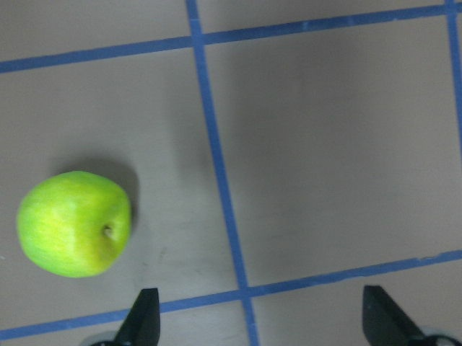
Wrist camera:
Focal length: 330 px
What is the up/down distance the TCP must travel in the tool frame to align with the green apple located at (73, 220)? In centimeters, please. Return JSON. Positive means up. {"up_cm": 1.8}
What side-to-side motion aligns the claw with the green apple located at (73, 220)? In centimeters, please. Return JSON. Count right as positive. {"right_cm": -12.2}
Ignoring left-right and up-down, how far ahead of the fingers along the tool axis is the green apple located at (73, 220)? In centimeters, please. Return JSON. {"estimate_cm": 7.0}
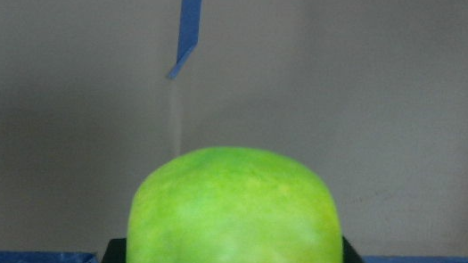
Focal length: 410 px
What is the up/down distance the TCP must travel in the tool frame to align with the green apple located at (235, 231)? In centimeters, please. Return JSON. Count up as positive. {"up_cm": 1.0}
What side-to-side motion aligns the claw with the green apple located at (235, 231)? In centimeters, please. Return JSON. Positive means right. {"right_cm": 0.4}
